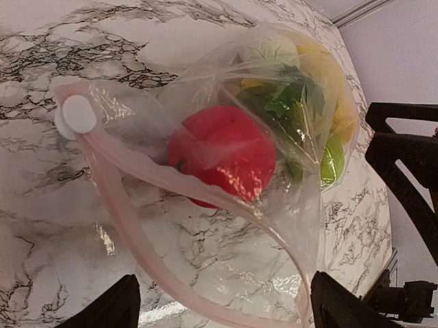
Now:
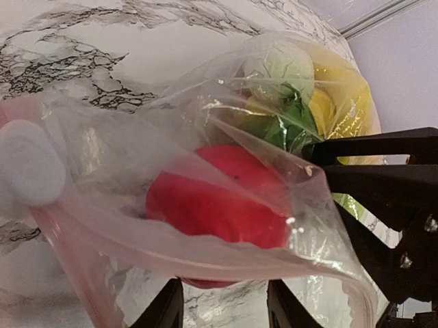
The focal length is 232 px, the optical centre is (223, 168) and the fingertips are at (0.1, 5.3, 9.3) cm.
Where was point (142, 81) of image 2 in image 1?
[160, 63]
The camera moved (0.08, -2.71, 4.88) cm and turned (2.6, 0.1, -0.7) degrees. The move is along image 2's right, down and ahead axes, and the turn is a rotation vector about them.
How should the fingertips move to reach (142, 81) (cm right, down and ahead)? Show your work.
Same point in image 1: (160, 63)
Lens distortion: significant, but it mostly cancels in the depth
Without the rotation = (160, 63) rotated by (-2.6, -0.1, 0.7) degrees = (162, 75)
Disparity in x = 162 - 142 = 20 px
Pixels from centre = 162 - 223 = -61 px
Depth = (focal length × move right - pixels from centre × move ahead) / disparity = (232 × 0.08 - (-61) × 4.88) / 20 = (18.56 - (-297.68)) / 20 = 316.24 / 20 = 15.8 cm
Right of the camera ≈ -6.1 cm
Down from the camera ≈ -6.5 cm
From the fingertips = (right, down, depth) - fingertips = (-6.1, -6.5, 15.8) - (0.1, 5.3, 9.3) = (-6.2, -11.8, 6.5) cm
Is that point where the fingertips would close? no
